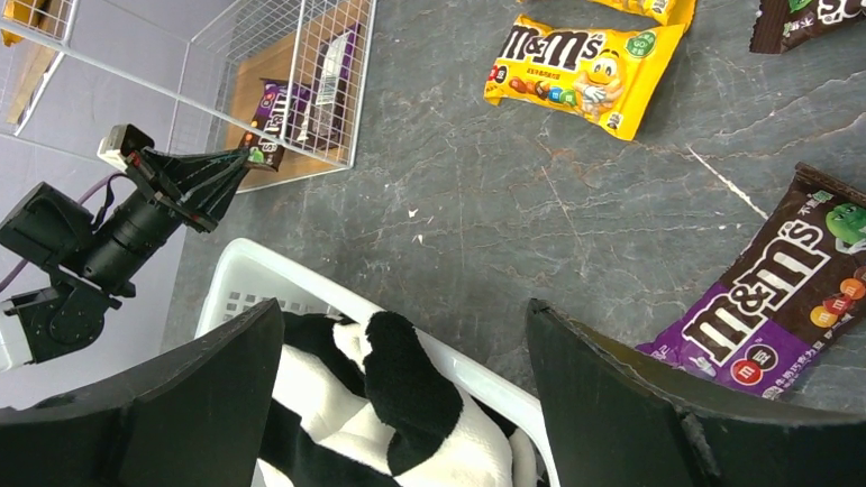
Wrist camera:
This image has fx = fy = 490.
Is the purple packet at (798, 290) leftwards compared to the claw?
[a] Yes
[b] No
b
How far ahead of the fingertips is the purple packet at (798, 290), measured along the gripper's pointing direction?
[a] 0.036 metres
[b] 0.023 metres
a
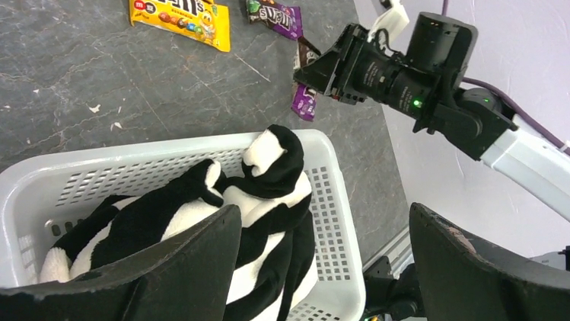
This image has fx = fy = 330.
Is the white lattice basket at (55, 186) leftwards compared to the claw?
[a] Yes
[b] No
a
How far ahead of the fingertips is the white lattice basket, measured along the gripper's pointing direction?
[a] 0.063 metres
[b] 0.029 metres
a
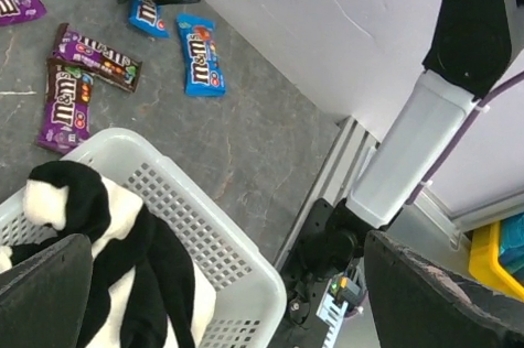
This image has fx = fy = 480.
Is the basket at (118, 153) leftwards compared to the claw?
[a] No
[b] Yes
b
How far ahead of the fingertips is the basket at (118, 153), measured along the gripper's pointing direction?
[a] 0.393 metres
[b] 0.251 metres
b
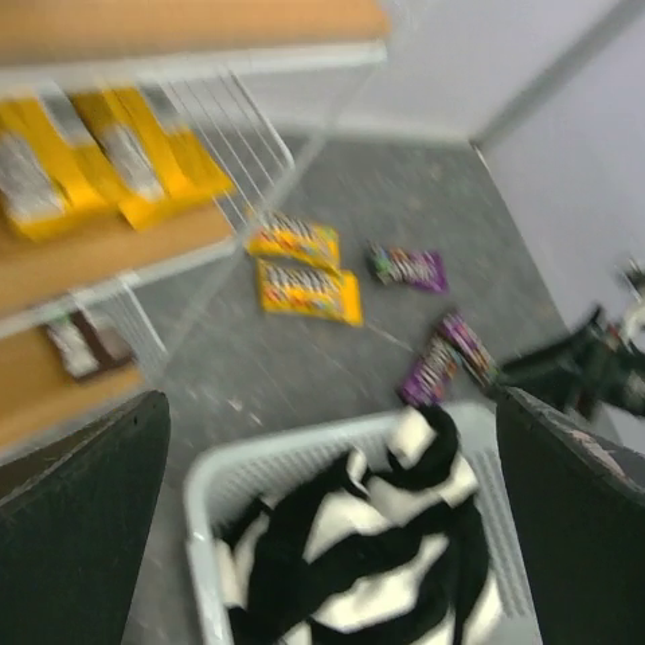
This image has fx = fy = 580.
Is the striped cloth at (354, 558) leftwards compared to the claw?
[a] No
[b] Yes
a
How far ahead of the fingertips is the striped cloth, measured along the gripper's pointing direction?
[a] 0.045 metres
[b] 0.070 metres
b
